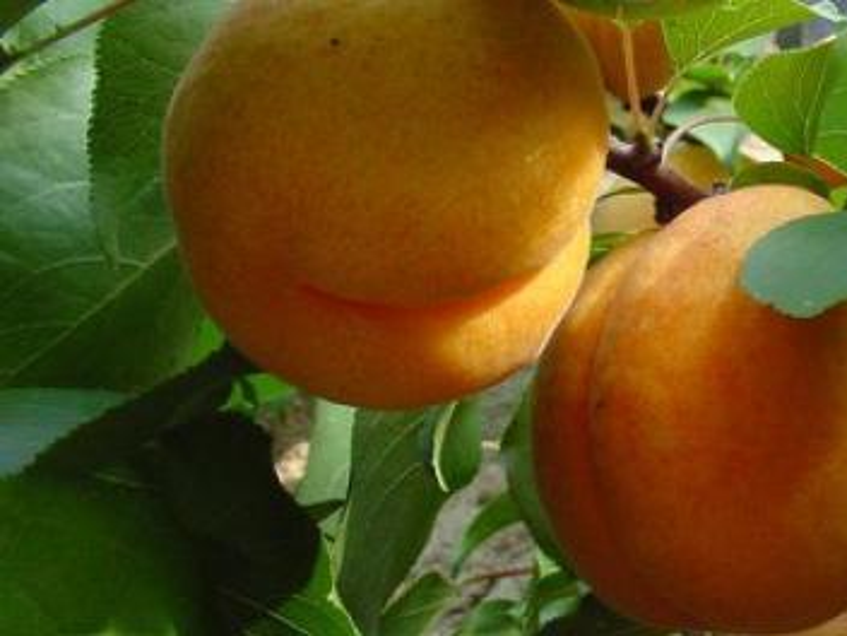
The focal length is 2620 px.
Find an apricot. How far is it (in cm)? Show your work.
Position in the image: (386, 333)
Opposite edges: (212, 314), (549, 333)
Size in the image = sqrt((549 - 212)^2 + (333 - 314)^2) = 338 px
Real size: about 3.9 cm
Distance = focal length * real size / size in the image = 2620 * 3.9 / 338 = 30.2 cm
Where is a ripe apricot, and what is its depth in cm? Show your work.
Position in the image: (614, 54)
Opposite edges: (569, 10), (665, 83)
Size in the image = sqrt((665 - 569)^2 + (83 - 10)^2) = 121 px
Real size: about 1.7 cm
Distance = focal length * real size / size in the image = 2620 * 1.7 / 121 = 36.8 cm
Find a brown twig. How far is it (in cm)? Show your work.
Position in the image: (655, 179)
Opposite edges: (609, 143), (689, 205)
Size in the image = sqrt((689 - 609)^2 + (205 - 143)^2) = 101 px
Real size: about 1.3 cm
Distance = focal length * real size / size in the image = 2620 * 1.3 / 101 = 33.7 cm
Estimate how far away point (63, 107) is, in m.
0.376
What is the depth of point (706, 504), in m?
0.296
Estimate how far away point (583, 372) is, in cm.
31.1
